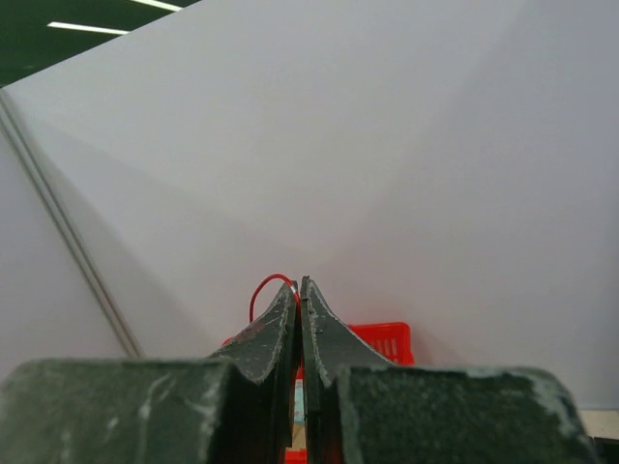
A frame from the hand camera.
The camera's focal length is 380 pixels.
Of the point at (78, 396) and the point at (528, 193), the camera is closer to the point at (78, 396).
Of the point at (469, 177) and the point at (71, 273), the camera is closer to the point at (469, 177).
Of the point at (468, 275) and the point at (510, 110), the camera is closer to the point at (510, 110).
Between the point at (78, 396) and the point at (468, 275), the distance is 0.783m.
The point at (469, 177) and the point at (71, 273) are 0.952m apart.
The camera sees the point at (434, 159) at a depth of 0.672m.
Straight-line distance, the point at (510, 110) to the point at (528, 193): 0.147m.
